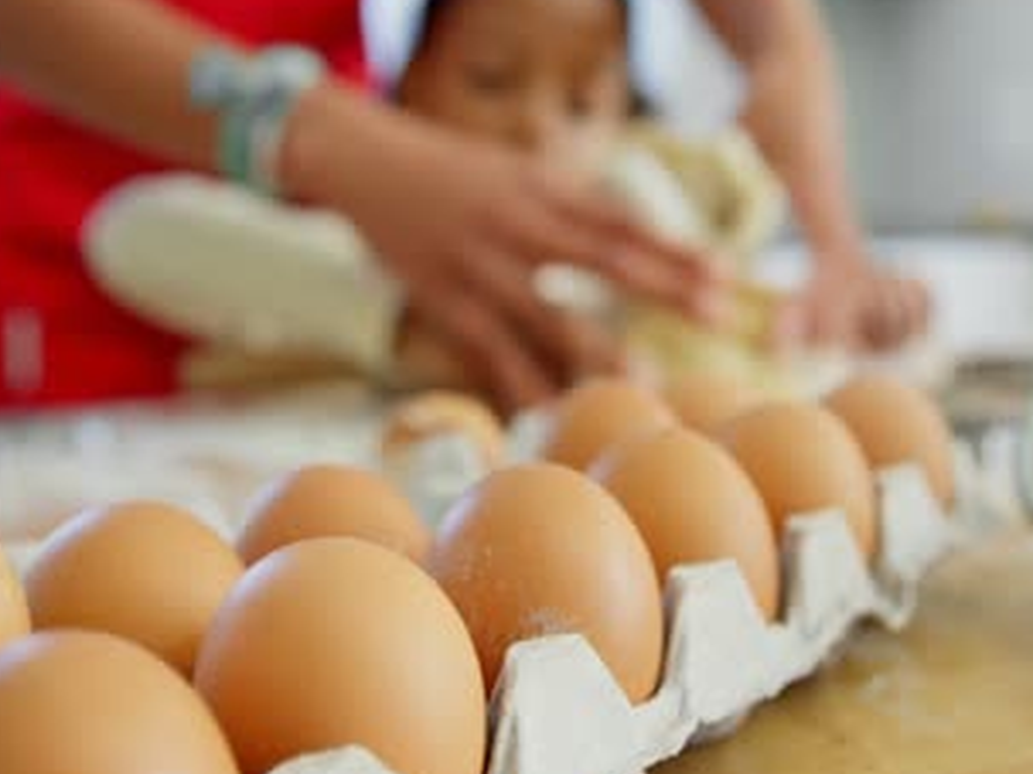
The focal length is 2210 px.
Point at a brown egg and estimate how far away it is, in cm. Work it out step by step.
Location: (349, 670)
Edges: (226, 601), (482, 748)
Size in pixels = √((482 − 226)² + (748 − 601)²) = 295 px
Real size ≈ 4.5 cm
Depth = focal length × real size / size in pixels = 2210 × 4.5 / 295 = 33.7 cm
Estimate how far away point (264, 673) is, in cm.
33.5
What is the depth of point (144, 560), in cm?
36.3
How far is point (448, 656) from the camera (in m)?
0.34
